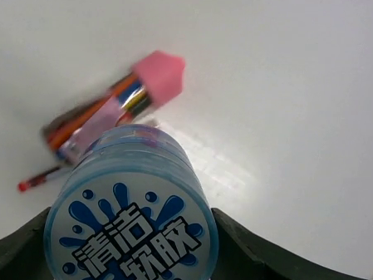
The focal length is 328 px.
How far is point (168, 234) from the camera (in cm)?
11.0
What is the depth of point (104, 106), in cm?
25.9
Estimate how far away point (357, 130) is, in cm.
30.8
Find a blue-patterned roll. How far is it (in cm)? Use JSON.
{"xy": [131, 251], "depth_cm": 11.2}
